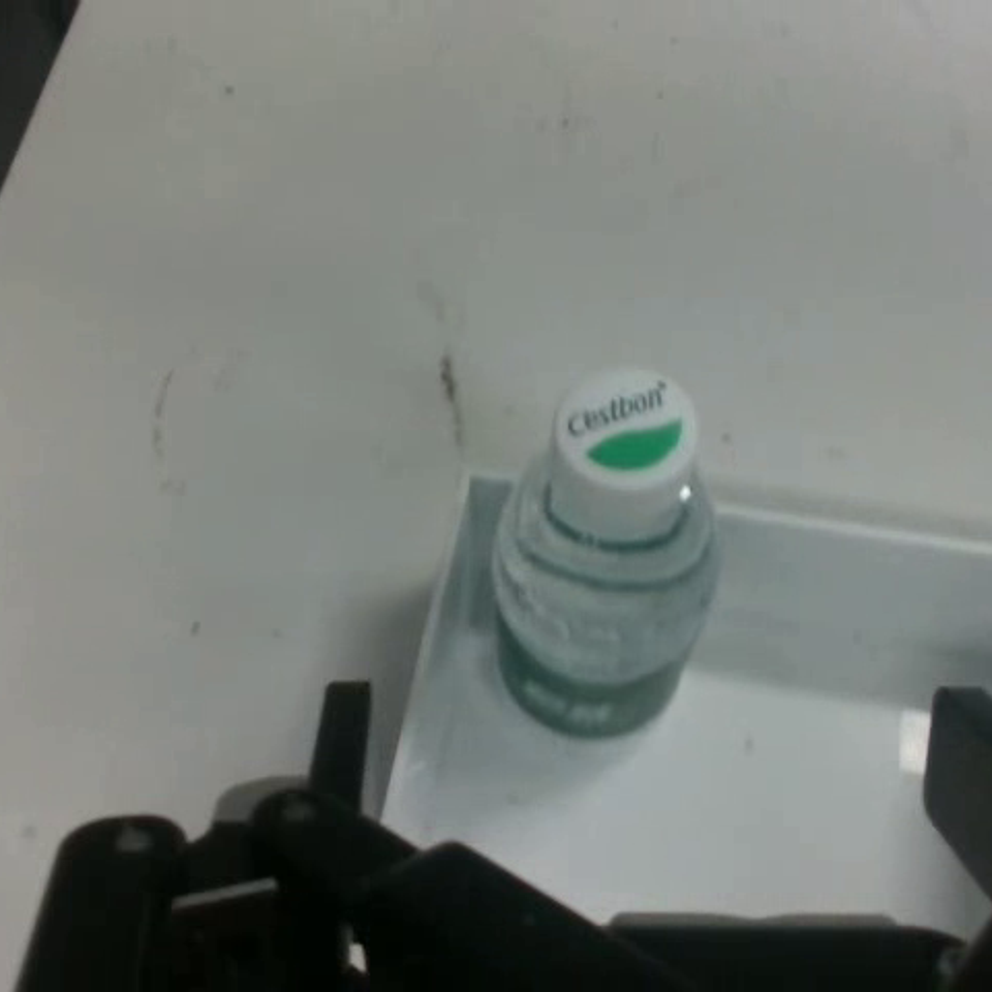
width of the cap? No need to be exact. -> About 3 centimetres.
